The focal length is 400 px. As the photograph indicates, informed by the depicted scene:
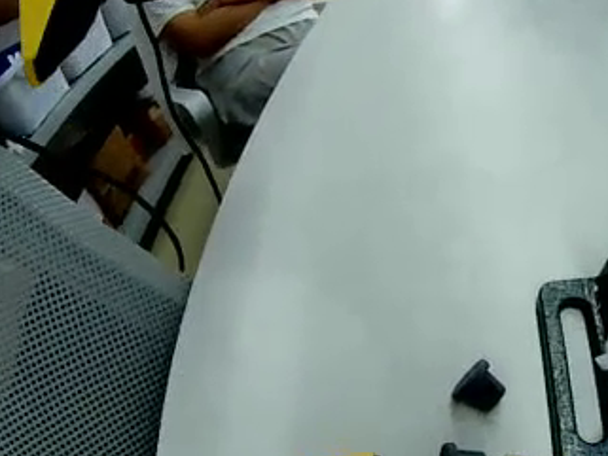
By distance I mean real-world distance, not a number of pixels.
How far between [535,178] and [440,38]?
195 millimetres

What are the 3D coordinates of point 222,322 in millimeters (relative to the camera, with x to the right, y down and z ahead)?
(-43, 46, 200)

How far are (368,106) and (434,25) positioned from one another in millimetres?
145

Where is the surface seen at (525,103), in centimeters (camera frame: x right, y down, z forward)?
(13.5, -8.4, 22.0)

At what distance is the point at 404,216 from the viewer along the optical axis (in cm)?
19.6

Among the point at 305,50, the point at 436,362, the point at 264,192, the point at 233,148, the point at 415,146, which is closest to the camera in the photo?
the point at 436,362

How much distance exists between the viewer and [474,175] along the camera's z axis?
0.20 m

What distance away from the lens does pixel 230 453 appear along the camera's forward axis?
154 mm

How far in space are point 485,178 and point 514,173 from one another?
1.6cm

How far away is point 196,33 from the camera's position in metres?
0.87

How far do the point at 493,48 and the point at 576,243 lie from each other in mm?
203

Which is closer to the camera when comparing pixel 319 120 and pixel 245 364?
pixel 245 364

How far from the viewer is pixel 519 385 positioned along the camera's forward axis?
0.12 meters

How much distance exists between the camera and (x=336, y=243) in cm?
20.2

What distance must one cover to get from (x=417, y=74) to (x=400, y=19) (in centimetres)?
13.1

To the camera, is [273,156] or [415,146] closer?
[415,146]

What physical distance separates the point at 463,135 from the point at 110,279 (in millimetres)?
222

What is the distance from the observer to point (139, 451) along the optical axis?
7.87 inches

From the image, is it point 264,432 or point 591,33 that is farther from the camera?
point 591,33

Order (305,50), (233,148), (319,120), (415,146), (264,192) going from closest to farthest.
(415,146), (264,192), (319,120), (305,50), (233,148)

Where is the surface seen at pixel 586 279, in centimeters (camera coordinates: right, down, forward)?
(11.3, 2.0, 13.2)

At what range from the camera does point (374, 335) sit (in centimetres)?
16.2

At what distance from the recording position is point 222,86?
91.8 cm
